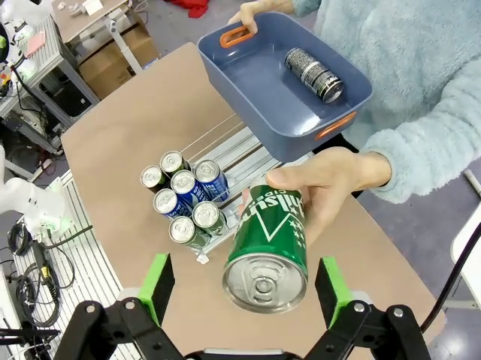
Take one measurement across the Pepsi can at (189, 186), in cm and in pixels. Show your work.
True span ≈ 4.6 cm
Edge pixels: (178, 195), (197, 182)
Span in pixels = sqrt((197 - 178)^2 + (195 - 182)^2) = 23 px
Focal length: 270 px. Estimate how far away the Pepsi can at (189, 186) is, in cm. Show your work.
Depth = focal length * true span / span in pixels = 270 * 4.6 / 23 = 54.0 cm
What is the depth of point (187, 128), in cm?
75.1
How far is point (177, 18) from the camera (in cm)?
225.7
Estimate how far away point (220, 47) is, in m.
0.488
